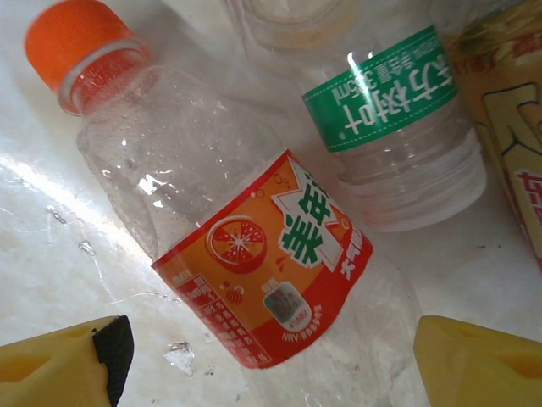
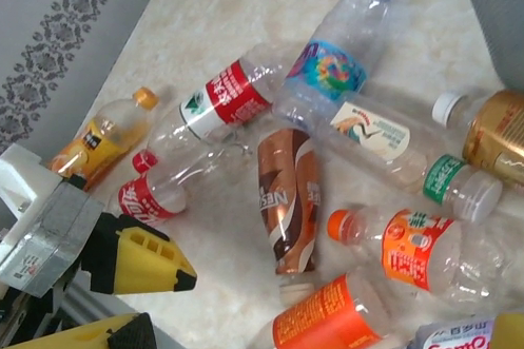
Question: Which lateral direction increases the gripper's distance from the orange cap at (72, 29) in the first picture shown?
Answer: right

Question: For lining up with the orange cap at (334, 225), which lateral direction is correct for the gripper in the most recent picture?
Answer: right

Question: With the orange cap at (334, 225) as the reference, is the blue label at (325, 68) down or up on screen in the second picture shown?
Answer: up

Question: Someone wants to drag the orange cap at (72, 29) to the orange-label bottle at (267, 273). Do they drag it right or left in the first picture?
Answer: right

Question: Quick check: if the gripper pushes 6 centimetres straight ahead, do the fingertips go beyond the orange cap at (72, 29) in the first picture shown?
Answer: yes

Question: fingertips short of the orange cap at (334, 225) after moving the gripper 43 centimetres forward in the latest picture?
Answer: no

